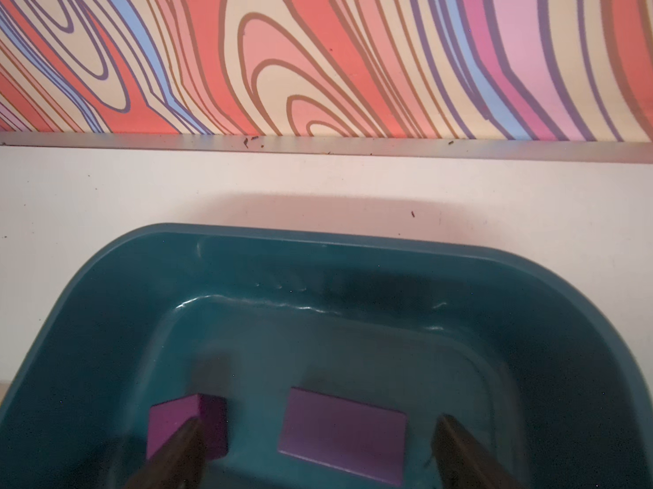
<question>If this shot were printed on clear film and looked at from the front, would the purple cube @ (169, 421) appear on the left or right of the oblong purple brick @ (342, 435)?</question>
<answer>left</answer>
<question>To keep a tool well away from the purple cube @ (169, 421), on which side of the oblong purple brick @ (342, 435) should it wait, left or right in the image?</question>
<answer>right</answer>
